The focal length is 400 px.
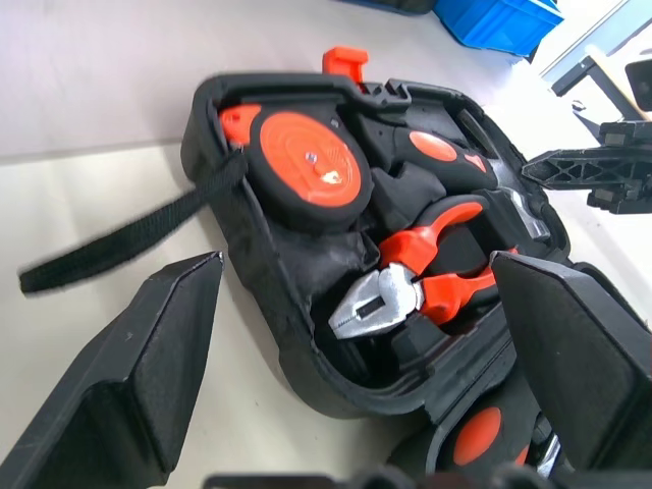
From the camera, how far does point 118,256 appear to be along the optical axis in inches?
3.42

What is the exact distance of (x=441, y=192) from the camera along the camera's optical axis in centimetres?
21.4

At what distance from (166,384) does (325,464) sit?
0.082 meters

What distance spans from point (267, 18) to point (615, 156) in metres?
0.252

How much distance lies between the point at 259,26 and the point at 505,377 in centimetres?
24.3

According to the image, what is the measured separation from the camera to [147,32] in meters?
0.190

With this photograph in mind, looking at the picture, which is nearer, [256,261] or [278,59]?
[256,261]

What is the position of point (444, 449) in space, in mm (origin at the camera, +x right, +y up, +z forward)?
(40, -68, 134)

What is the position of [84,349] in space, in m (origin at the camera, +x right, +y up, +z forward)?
(-0.038, -0.016, 0.063)

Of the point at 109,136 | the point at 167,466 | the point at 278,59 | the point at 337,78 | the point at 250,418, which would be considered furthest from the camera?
the point at 278,59

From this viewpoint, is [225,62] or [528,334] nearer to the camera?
[528,334]

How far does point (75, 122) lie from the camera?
5.67 inches

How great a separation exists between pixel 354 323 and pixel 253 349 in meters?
0.035

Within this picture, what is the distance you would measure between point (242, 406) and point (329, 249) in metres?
0.061

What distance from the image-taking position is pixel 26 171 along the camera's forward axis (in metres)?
0.125

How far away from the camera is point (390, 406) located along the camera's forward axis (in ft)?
0.407

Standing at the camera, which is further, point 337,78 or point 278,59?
point 278,59

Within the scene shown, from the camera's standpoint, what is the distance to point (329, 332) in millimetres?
131

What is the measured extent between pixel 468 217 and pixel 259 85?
12.9cm

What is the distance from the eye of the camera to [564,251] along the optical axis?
0.267 metres

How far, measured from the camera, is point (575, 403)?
71mm

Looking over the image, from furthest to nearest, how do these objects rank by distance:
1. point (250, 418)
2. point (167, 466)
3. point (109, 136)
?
point (109, 136) > point (250, 418) > point (167, 466)

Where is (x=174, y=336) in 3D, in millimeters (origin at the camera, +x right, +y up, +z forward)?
(-27, -16, 72)
